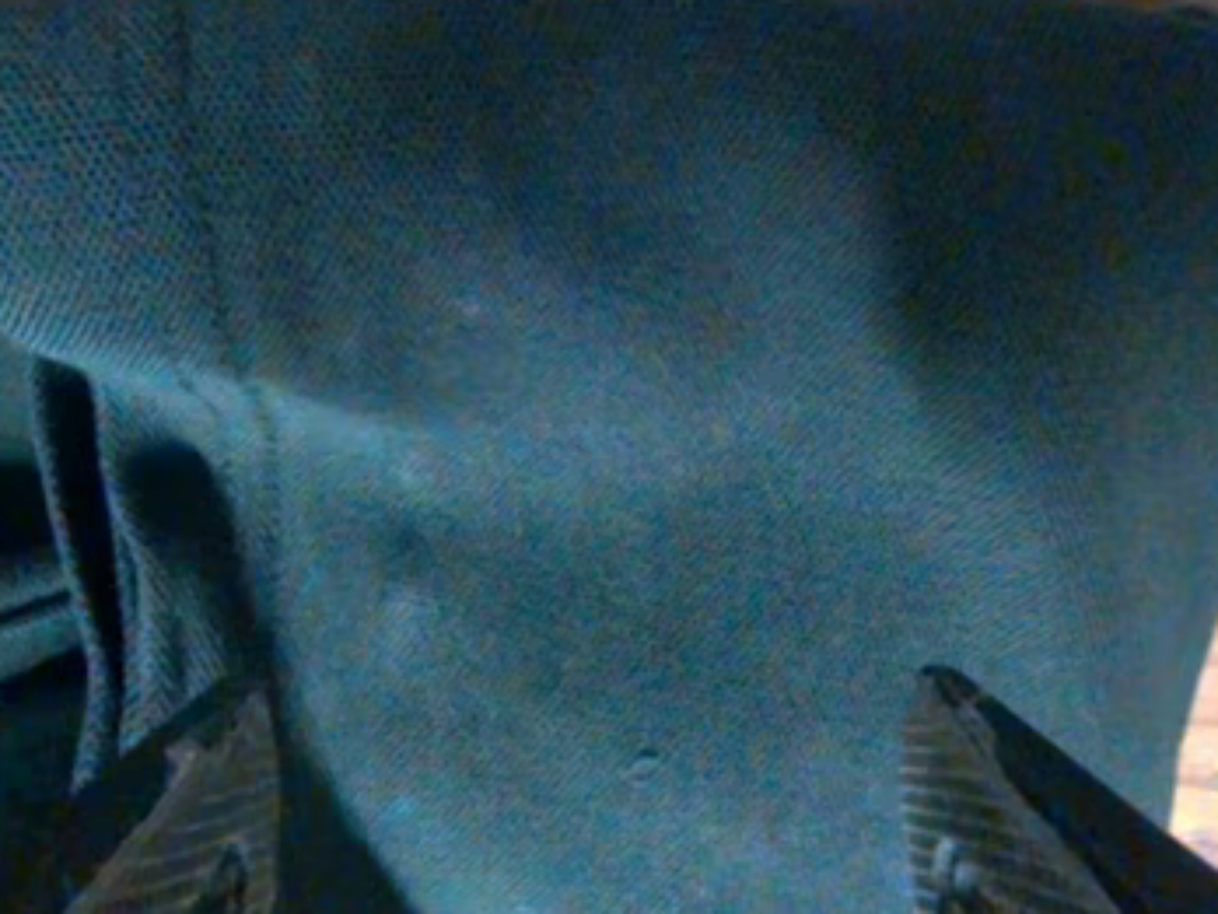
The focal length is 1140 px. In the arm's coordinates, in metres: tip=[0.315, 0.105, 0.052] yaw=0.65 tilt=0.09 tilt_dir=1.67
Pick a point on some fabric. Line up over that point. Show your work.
Fabric: pixel (656, 323)
Going straight down, the gripper lands at: (565, 531)
Offset right in the image ≈ 0.009 m
Offset up in the image ≈ 0.027 m
Image right, in the arm's axes = (cos(yaw), sin(yaw)) = (cos(0.65), sin(0.65)) = (0.796, 0.605)
Image up, in the arm's axes = (-sin(yaw), cos(yaw)) = (-0.605, 0.796)
Move = offset right × image right + offset up × image up = 0.009 × (0.796, 0.605) + 0.027 × (-0.605, 0.796) = (-0.009, 0.027) m
Target = tip + move = (0.315, 0.105) + (-0.009, 0.027) = (0.306, 0.132) m
Distance to move = √((-0.009)² + 0.027²) = 0.028 m
Lined up to begin with (within 0.02 m)? 0.028 ≥ 0.02, so no
